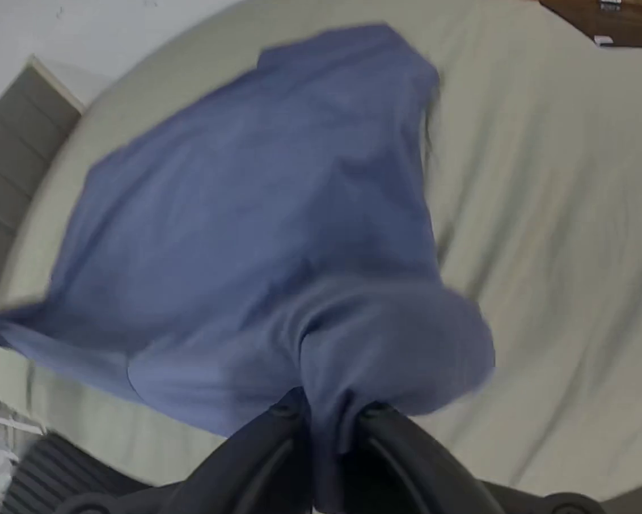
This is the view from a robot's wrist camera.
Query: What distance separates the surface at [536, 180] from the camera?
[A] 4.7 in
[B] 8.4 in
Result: [B]
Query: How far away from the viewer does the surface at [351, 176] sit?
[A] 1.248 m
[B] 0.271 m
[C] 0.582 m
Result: [B]
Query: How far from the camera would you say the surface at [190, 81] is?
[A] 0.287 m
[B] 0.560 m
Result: [B]
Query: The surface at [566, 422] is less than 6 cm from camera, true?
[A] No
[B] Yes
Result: [A]
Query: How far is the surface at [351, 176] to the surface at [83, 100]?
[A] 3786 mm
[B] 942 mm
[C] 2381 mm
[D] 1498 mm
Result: [D]
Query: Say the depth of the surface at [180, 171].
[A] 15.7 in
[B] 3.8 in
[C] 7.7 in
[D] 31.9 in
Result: [A]
